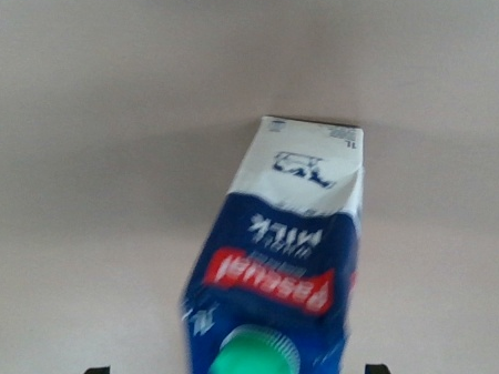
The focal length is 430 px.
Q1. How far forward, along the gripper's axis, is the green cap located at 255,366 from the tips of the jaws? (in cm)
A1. about 0.7 cm

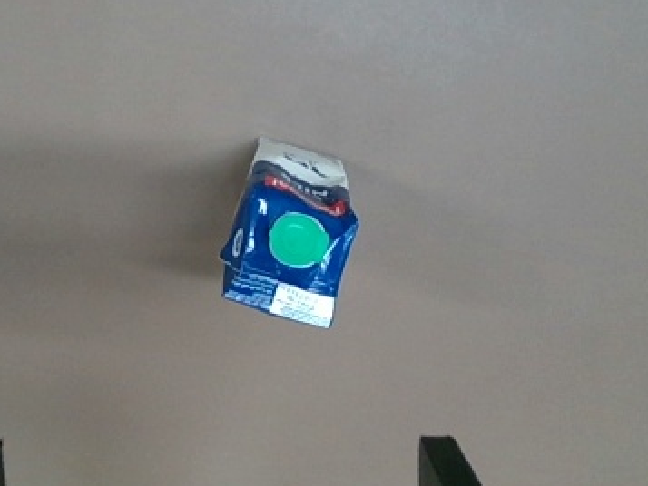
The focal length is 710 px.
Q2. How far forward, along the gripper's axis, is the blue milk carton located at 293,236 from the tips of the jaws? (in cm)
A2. about 25.6 cm

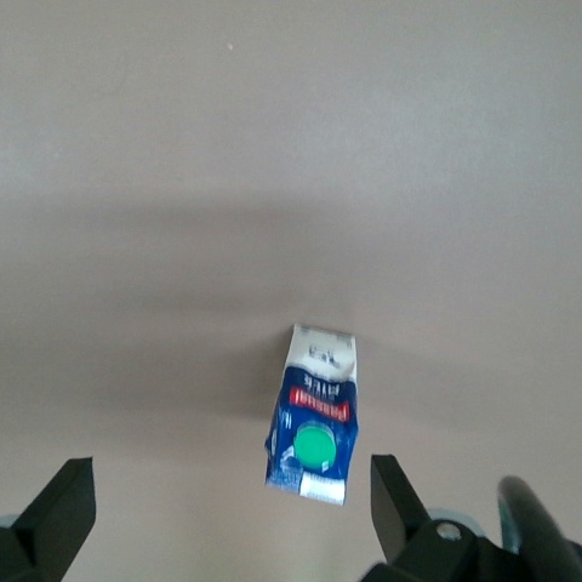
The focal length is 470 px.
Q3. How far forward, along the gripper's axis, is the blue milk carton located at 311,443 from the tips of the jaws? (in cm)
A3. about 21.2 cm

